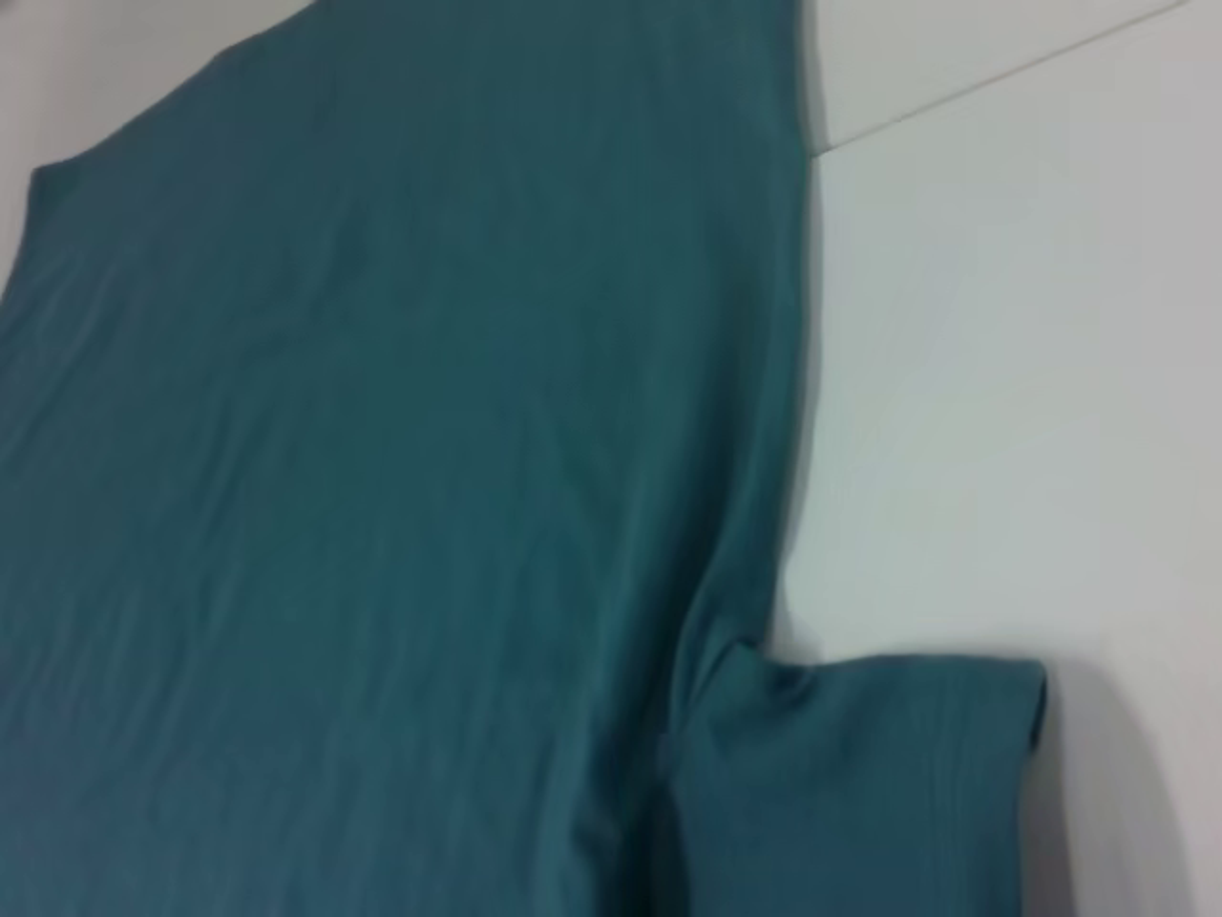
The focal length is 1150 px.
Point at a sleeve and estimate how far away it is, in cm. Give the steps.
Location: (850, 788)
Endpoints: (665, 779), (1016, 797)
Size in the image = √((1016 − 665)² + (797 − 779)²) = 351 px
Actual size ≈ 8.5 cm
Distance = focal length × actual size ÷ size in the image = 1150 × 8.5 ÷ 351 = 27.8 cm
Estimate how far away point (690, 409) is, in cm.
33.9
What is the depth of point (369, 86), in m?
0.575
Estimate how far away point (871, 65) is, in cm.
37.6
